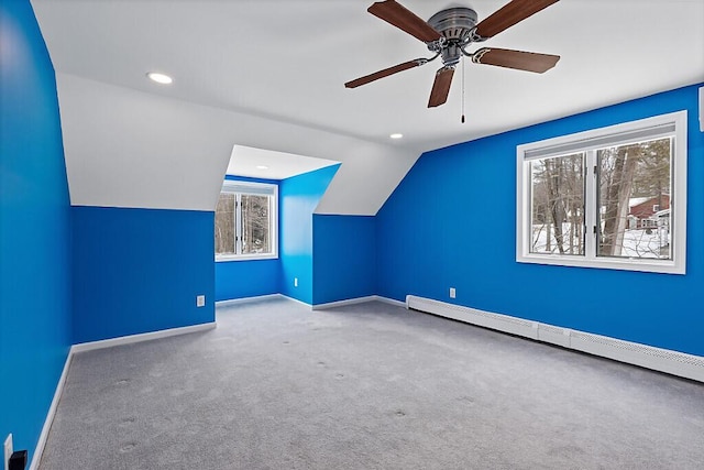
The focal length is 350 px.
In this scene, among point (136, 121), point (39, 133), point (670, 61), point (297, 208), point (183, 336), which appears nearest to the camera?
point (39, 133)

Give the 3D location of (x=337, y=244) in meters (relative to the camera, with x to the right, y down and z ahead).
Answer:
(-0.23, 0.15, 5.36)

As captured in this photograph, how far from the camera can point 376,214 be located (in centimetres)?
579

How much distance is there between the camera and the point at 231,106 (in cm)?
311

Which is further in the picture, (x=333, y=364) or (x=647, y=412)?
(x=333, y=364)

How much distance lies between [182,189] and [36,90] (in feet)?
6.43

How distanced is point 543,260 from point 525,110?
153cm

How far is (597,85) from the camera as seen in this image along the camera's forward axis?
2.70 metres

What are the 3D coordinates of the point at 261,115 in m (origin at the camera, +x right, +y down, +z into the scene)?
(-0.87, -1.15, 3.33)

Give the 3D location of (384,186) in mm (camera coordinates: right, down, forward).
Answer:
(497, -741, 5305)

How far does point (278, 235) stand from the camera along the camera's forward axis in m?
5.98

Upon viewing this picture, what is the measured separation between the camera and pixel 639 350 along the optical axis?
9.61 ft

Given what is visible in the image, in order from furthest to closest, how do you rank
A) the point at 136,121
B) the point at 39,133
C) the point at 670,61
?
the point at 136,121
the point at 670,61
the point at 39,133

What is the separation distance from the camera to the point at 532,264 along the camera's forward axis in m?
3.73

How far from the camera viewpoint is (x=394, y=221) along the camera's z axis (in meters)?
5.48

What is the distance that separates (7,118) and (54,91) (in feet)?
4.81

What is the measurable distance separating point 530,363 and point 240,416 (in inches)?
95.9

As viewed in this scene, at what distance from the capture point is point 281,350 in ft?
11.1

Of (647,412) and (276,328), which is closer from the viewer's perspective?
(647,412)

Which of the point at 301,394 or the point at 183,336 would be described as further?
the point at 183,336

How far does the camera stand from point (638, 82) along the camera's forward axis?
104 inches

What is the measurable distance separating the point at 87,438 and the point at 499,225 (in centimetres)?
403

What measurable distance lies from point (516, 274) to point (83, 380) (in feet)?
13.7
